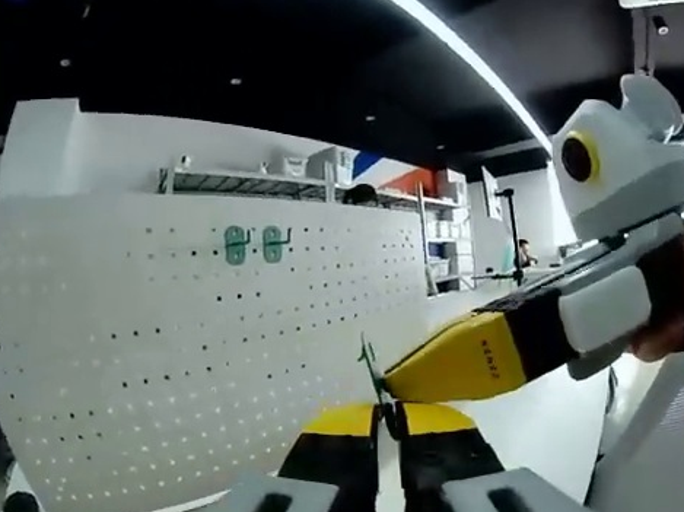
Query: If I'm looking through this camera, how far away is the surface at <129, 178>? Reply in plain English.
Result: The estimated depth of the surface at <129, 178> from the camera is 7.2 feet.
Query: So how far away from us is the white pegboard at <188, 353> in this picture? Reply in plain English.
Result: The camera is separated from the white pegboard at <188, 353> by 1.0 feet.
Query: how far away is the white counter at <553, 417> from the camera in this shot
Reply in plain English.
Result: From the viewpoint of this photo, the white counter at <553, 417> is 1.2 feet away.
